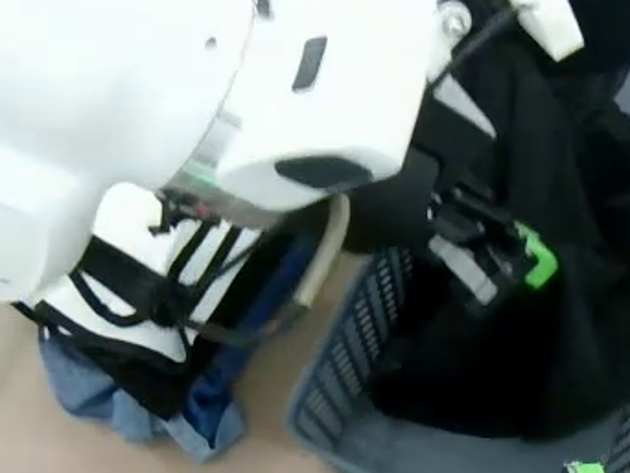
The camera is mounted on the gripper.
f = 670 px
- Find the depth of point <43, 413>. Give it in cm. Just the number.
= 56
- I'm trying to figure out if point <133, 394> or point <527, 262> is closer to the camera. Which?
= point <527, 262>
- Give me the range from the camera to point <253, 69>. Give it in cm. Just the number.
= 22
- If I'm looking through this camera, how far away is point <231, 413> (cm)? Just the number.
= 51
